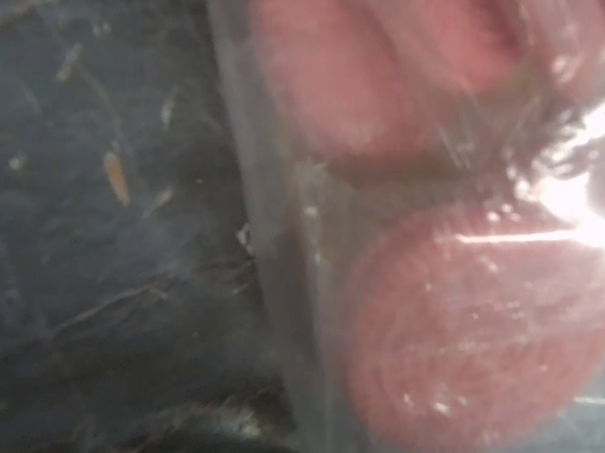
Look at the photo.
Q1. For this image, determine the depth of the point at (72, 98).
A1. I'd estimate 2.9 inches.

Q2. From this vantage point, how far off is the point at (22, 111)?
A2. Estimated at 2.8 inches.

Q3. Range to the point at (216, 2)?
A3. Estimated at 3.1 inches.

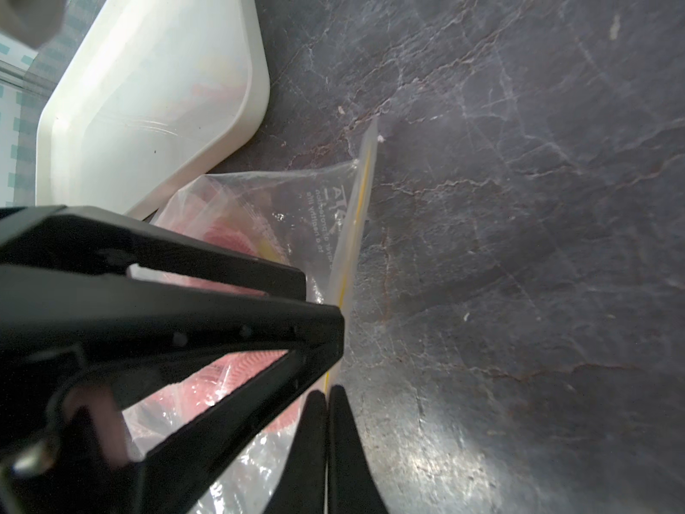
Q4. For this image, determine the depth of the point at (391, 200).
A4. I'd estimate 5.5 inches.

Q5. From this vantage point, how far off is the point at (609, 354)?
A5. Estimated at 4.0 inches.

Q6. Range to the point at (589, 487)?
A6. Estimated at 4.0 inches.

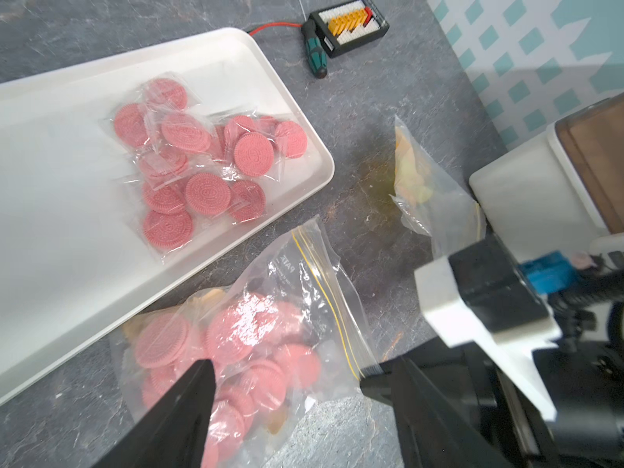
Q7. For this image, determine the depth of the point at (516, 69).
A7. I'd estimate 20.4 inches.

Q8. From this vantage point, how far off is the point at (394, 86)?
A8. Estimated at 17.7 inches.

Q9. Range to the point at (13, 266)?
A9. Estimated at 8.1 inches.

